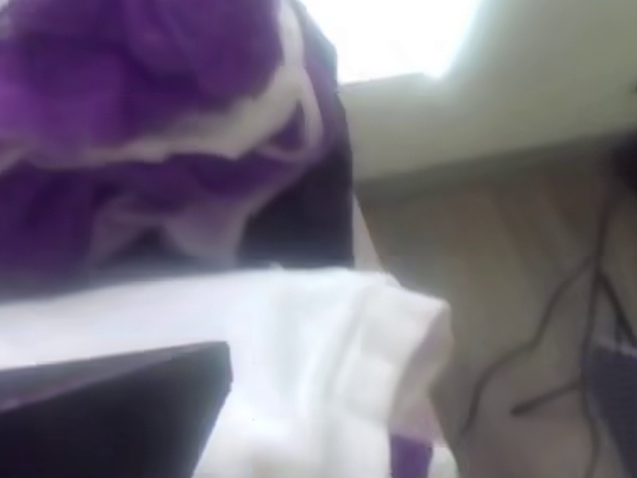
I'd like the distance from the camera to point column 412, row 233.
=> About 139.2 cm.
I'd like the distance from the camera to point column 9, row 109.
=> About 17.7 cm.
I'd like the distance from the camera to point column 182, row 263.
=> About 28.2 cm.
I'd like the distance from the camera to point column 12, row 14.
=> About 17.9 cm.
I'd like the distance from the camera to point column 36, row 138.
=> About 18.7 cm.
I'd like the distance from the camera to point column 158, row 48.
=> About 20.4 cm.
